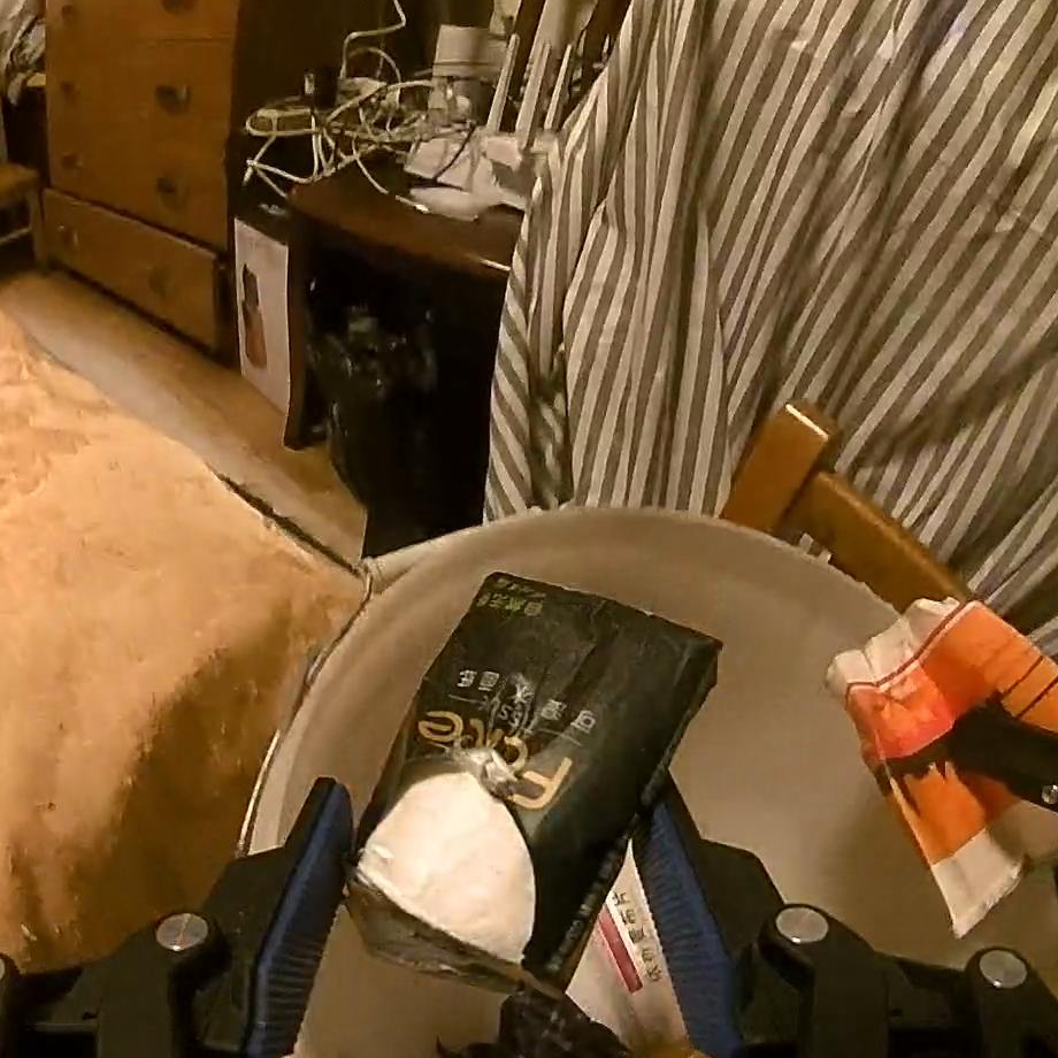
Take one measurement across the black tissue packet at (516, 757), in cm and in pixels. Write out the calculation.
Physical size: about 4.0 cm
Edges: (412, 706), (637, 816)
Apparent size = sqrt((637 - 412)^2 + (816 - 706)^2) = 250 px
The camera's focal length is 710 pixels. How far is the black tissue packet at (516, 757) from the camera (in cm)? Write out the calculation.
Depth = focal length * physical size / apparent size = 710 * 4.0 / 250 = 11.4 cm
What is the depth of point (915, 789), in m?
0.152
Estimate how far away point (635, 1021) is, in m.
0.299
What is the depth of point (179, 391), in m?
1.146
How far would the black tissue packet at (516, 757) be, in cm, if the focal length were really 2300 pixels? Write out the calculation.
Depth = focal length * physical size / apparent size = 2300 * 4.0 / 250 = 36.8 cm
